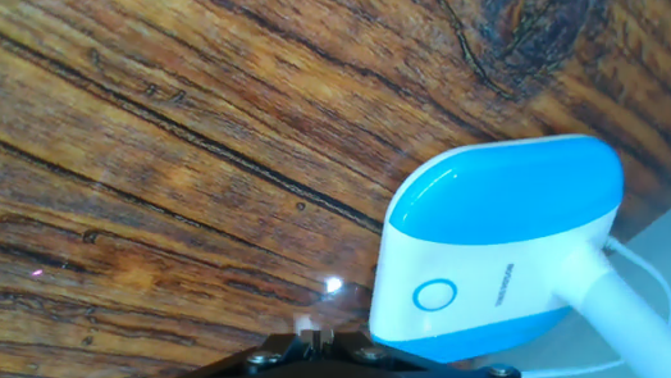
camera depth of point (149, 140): 267 mm
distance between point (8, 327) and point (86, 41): 159 mm
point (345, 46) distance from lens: 274 mm
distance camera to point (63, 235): 279 mm
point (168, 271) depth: 310 mm
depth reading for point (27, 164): 255 mm
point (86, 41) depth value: 235 mm
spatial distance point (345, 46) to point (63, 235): 163 mm
